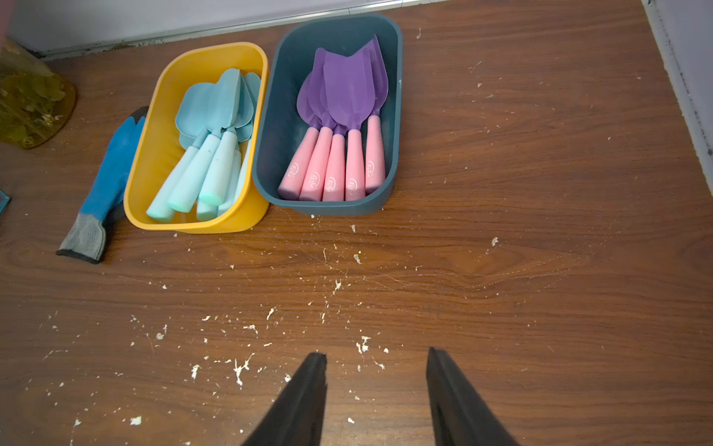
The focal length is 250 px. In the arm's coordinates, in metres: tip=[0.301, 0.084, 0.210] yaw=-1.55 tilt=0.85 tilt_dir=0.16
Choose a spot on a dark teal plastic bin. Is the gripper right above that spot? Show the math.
Dark teal plastic bin: pixel (340, 34)
Going straight down, the gripper lands at: (396, 344)
Gap right in the picture: about -0.061 m
Gap up in the picture: about 0.362 m
Picture right, in the arm's axes = (cos(yaw), sin(yaw)) = (cos(-1.55), sin(-1.55)) = (0.021, -1.000)
Picture up, in the arm's axes = (-sin(yaw), cos(yaw)) = (1.000, 0.021)
Move = gap right * picture right + gap up * picture up = -0.061 * (0.021, -1.000) + 0.362 * (1.000, 0.021) = (0.361, 0.069) m
New position = tip + move = (0.301, 0.084) + (0.361, 0.069) = (0.662, 0.153) m
Distance to move = sqrt(0.361^2 + 0.069^2) = 0.368 m
Lined up (within 0.02 m)? 0.368 >= 0.02, so no
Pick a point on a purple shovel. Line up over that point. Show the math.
Purple shovel: pixel (347, 71)
Going straight down, the gripper lands at: (396, 344)
Gap right in the picture: about -0.052 m
Gap up in the picture: about 0.316 m
Picture right, in the arm's axes = (cos(yaw), sin(yaw)) = (cos(-1.55), sin(-1.55)) = (0.021, -1.000)
Picture up, in the arm's axes = (-sin(yaw), cos(yaw)) = (1.000, 0.021)
Move = gap right * picture right + gap up * picture up = -0.052 * (0.021, -1.000) + 0.316 * (1.000, 0.021) = (0.315, 0.059) m
New position = tip + move = (0.301, 0.084) + (0.315, 0.059) = (0.616, 0.143) m
Distance to move = sqrt(0.315^2 + 0.059^2) = 0.320 m
Lined up to begin with (within 0.02 m)? 0.320 >= 0.02, so no
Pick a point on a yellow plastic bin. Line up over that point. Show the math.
Yellow plastic bin: pixel (199, 65)
Going straight down, the gripper lands at: (396, 344)
Gap right in the picture: about -0.267 m
Gap up in the picture: about 0.339 m
Picture right, in the arm's axes = (cos(yaw), sin(yaw)) = (cos(-1.55), sin(-1.55)) = (0.021, -1.000)
Picture up, in the arm's axes = (-sin(yaw), cos(yaw)) = (1.000, 0.021)
Move = gap right * picture right + gap up * picture up = -0.267 * (0.021, -1.000) + 0.339 * (1.000, 0.021) = (0.333, 0.274) m
New position = tip + move = (0.301, 0.084) + (0.333, 0.274) = (0.634, 0.358) m
Distance to move = sqrt(0.333^2 + 0.274^2) = 0.431 m
Lined up to begin with (within 0.02 m)? 0.431 >= 0.02, so no
